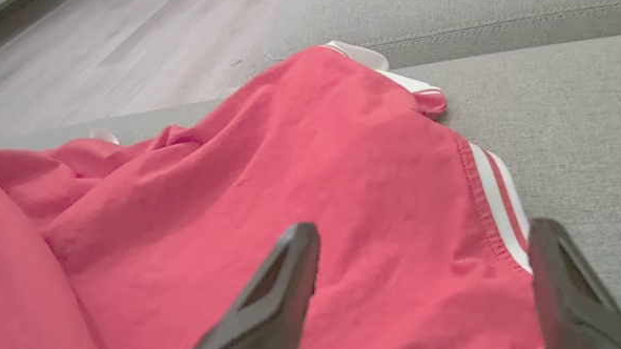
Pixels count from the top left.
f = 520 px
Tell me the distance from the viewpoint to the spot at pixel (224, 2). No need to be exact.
2.04 m

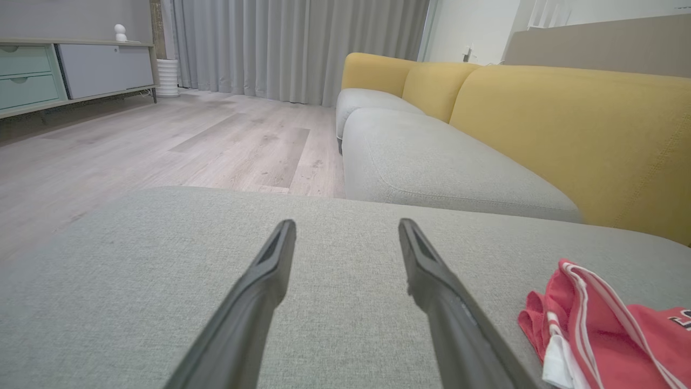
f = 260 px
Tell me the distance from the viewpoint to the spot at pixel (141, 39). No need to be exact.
2.48 m

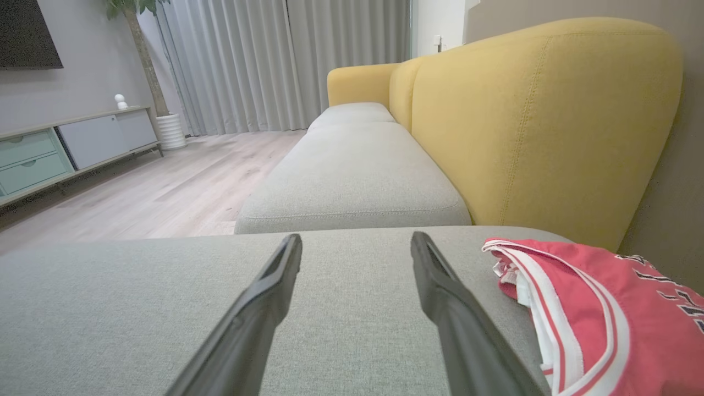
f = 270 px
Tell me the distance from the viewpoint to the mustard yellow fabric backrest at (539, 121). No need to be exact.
0.47 m

